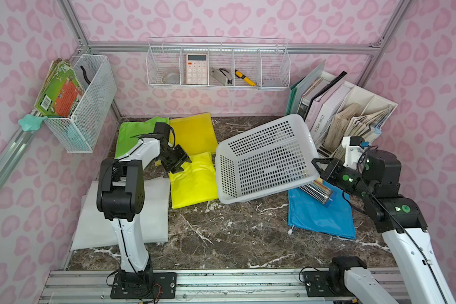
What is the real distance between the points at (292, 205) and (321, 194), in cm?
11.5
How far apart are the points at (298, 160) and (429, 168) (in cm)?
41.8
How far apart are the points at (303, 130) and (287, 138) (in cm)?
12.5
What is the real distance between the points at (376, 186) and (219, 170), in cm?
50.3
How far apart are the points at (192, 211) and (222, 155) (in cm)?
24.3
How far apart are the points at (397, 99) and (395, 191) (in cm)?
57.1
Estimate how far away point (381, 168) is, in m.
0.50
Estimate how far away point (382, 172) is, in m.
0.50
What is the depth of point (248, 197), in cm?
76.8
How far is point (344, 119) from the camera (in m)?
0.94
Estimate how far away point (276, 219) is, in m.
0.89
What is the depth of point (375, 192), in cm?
51.5
